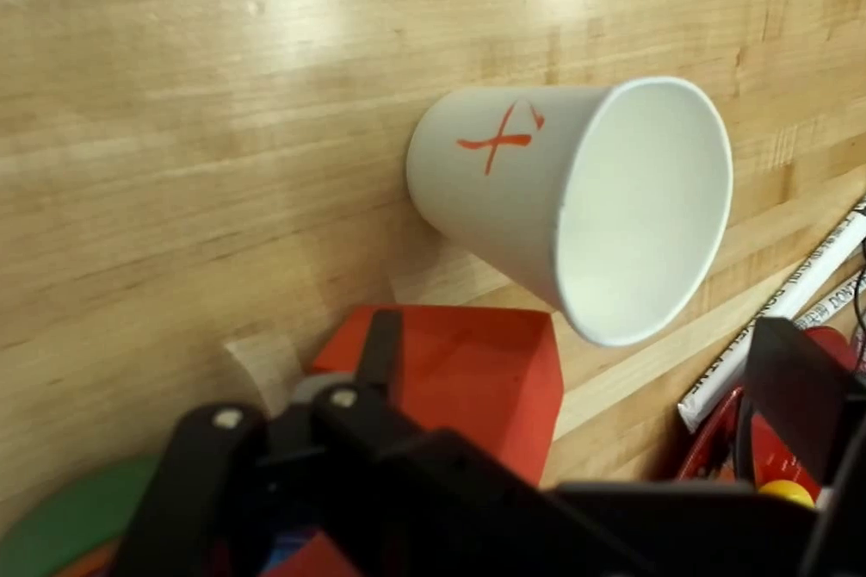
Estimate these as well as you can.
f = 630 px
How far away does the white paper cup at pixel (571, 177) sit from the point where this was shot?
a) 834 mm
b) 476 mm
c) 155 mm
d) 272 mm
c
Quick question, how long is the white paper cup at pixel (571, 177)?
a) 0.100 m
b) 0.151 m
a
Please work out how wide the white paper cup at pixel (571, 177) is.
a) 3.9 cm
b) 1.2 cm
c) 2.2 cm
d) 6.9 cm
d
